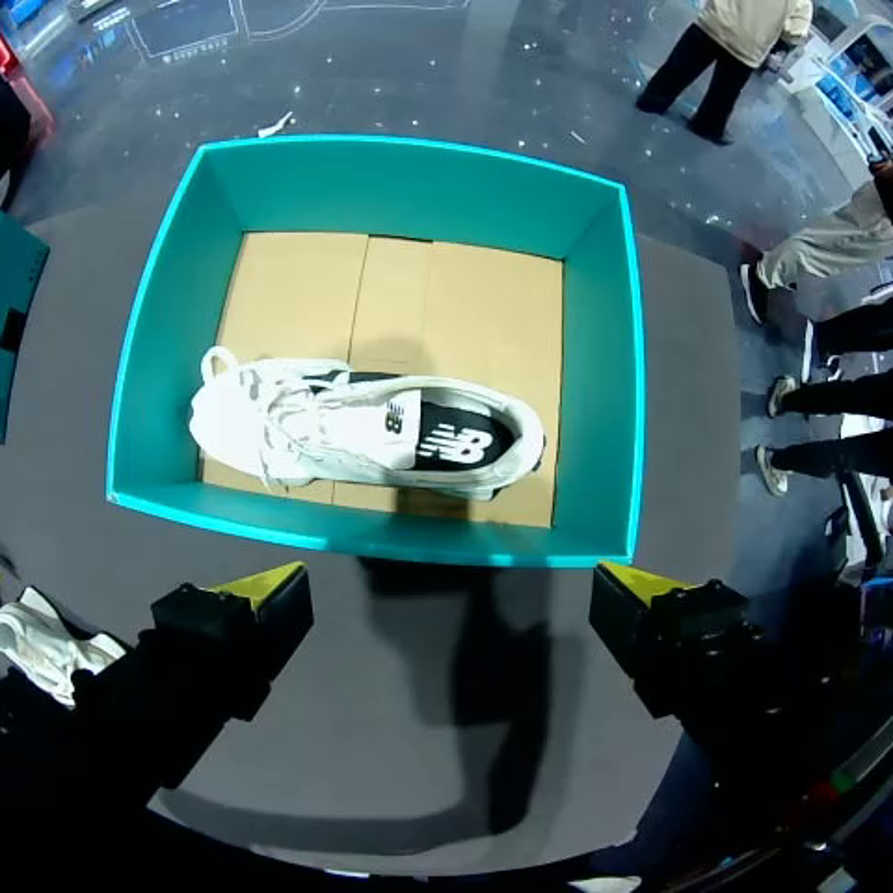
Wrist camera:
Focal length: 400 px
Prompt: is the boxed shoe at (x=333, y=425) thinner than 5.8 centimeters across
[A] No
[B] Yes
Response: A

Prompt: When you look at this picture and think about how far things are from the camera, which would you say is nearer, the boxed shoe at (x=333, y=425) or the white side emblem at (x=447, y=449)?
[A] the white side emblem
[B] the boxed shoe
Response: B

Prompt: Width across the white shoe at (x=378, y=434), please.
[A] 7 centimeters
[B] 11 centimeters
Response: A

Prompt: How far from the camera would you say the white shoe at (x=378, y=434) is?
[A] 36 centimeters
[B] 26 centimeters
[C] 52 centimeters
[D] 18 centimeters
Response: B

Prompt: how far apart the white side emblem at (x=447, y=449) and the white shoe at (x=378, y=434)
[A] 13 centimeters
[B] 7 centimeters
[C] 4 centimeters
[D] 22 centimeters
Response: B

